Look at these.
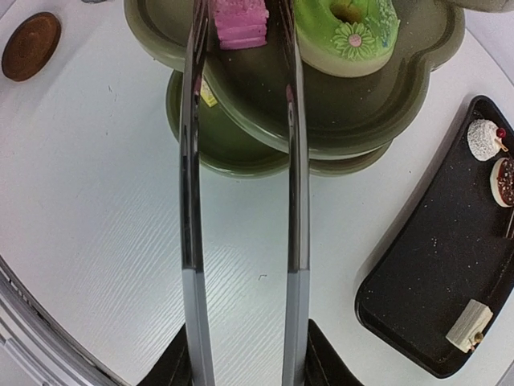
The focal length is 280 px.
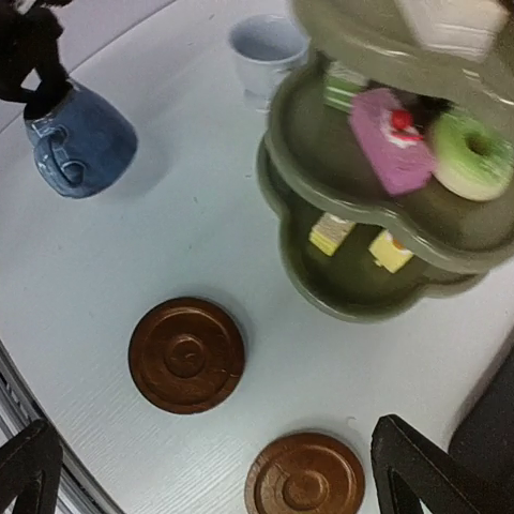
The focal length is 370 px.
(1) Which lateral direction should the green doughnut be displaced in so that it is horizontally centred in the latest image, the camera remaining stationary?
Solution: Left.
